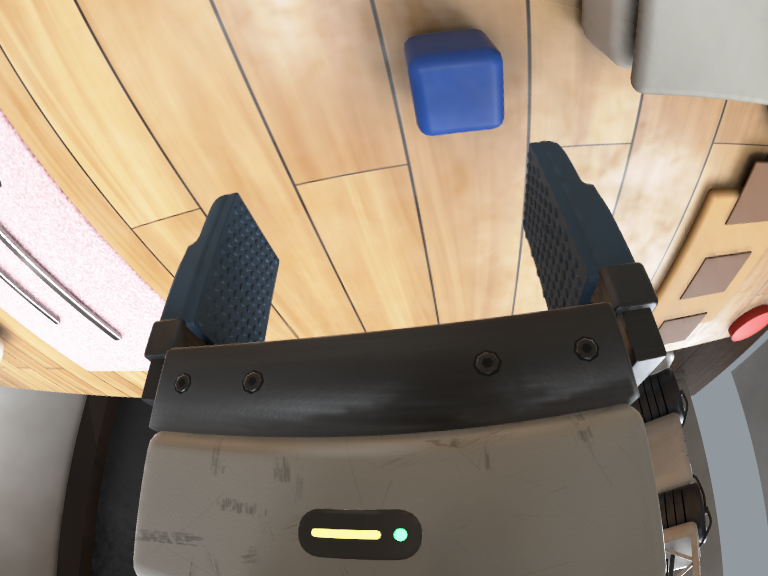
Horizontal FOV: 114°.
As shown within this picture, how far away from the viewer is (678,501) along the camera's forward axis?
0.51 meters

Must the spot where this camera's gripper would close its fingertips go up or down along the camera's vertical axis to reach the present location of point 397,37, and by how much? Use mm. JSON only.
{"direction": "up", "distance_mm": 120}

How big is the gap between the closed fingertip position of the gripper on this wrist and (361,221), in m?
0.20

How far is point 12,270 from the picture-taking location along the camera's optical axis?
0.35 meters

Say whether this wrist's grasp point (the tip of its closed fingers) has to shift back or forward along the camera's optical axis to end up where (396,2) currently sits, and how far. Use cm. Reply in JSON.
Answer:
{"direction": "forward", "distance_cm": 4.8}

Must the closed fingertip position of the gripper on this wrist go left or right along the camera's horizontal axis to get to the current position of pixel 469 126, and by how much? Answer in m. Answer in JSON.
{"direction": "right", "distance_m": 0.045}

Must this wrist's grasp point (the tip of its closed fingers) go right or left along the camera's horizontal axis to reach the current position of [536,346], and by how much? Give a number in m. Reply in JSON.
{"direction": "right", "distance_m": 0.025}

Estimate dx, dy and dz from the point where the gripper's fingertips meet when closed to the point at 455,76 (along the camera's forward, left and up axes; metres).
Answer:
(0.041, -0.034, 0.077)

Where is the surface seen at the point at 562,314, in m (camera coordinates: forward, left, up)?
(0.064, -0.032, -0.005)

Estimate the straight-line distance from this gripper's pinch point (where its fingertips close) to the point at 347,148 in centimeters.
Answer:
15.4

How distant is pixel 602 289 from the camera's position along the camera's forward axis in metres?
0.07

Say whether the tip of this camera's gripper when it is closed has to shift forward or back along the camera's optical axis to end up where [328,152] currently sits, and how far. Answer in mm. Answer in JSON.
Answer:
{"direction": "forward", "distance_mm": 136}

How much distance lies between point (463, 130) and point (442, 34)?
58mm

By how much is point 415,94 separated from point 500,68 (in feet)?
0.15

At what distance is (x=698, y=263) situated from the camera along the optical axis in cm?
34.0

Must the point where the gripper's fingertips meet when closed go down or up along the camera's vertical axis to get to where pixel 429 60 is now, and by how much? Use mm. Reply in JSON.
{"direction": "up", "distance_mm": 83}

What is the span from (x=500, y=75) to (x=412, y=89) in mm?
46

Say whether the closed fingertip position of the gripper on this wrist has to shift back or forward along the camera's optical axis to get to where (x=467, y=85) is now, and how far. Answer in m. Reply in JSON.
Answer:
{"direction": "forward", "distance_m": 0.045}

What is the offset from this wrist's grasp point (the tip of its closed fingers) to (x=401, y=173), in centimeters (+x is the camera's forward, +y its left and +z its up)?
(15.2, -1.2, 5.8)

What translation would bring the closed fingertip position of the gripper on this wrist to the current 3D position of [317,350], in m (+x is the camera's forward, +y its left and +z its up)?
(-0.058, 0.013, -0.039)
